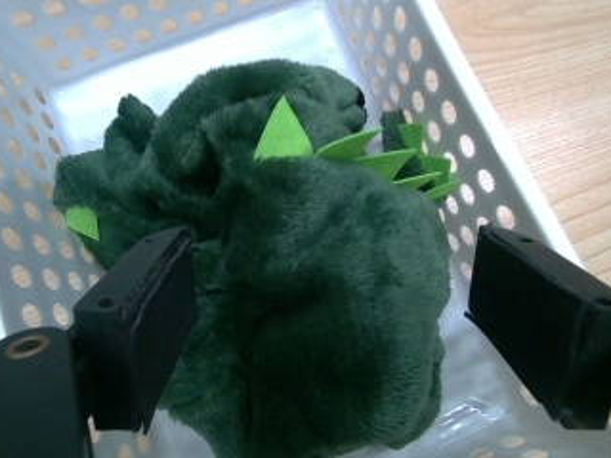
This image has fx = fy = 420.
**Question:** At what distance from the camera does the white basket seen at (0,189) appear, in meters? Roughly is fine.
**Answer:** 0.14 meters

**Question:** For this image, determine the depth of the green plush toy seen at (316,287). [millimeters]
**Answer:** 111 millimeters

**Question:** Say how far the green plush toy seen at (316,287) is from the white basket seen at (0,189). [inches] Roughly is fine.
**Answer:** 5 inches

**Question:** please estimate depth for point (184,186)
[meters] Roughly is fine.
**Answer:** 0.16 meters

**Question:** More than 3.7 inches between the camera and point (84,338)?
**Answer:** No

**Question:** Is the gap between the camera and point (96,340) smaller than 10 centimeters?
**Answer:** Yes

